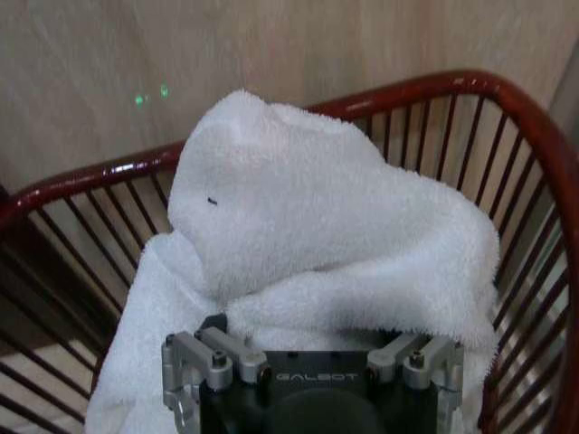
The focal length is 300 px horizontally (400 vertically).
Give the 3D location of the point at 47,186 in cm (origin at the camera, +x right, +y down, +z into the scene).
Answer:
(-19.4, -2.1, 22.8)

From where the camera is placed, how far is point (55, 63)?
21.3 centimetres

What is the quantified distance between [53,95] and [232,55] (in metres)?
0.140

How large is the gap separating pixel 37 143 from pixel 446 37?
1.118 feet

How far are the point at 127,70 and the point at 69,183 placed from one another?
0.082 metres

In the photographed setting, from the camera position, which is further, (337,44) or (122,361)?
(337,44)

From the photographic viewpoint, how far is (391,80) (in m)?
0.244

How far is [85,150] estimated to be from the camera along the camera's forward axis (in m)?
0.249

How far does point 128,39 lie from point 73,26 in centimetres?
3.5

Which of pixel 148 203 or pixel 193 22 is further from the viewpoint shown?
pixel 148 203

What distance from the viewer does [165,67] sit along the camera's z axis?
22.6cm

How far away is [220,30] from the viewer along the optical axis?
218mm

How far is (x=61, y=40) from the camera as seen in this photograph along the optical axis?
206 mm

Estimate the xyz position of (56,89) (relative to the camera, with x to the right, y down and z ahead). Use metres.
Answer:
(-0.182, -0.076, 0.222)

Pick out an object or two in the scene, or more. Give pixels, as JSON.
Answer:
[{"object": "white terry towel", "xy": [316, 227]}]

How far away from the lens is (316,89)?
245 millimetres

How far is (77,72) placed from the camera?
0.717 ft
